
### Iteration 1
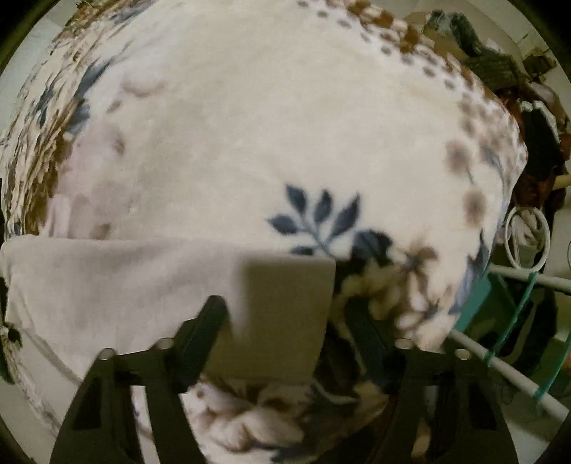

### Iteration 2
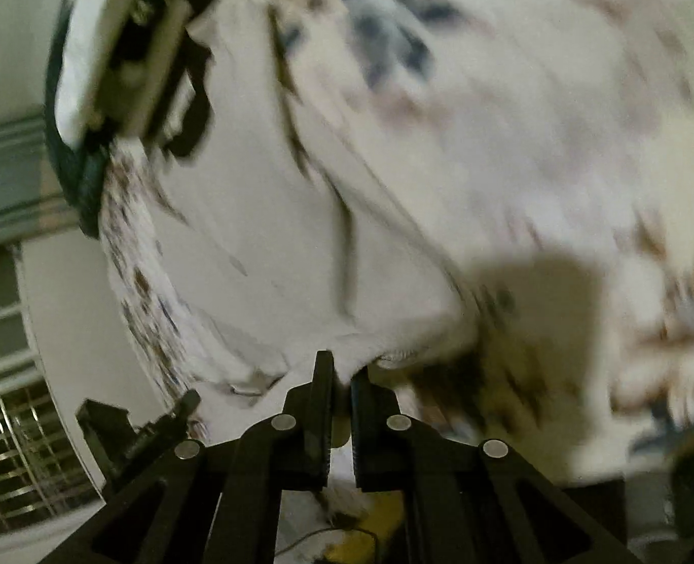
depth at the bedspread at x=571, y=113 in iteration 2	11 cm
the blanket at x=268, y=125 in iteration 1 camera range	13 cm
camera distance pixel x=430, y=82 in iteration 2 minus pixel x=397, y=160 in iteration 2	-4 cm
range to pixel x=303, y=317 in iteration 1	11 cm
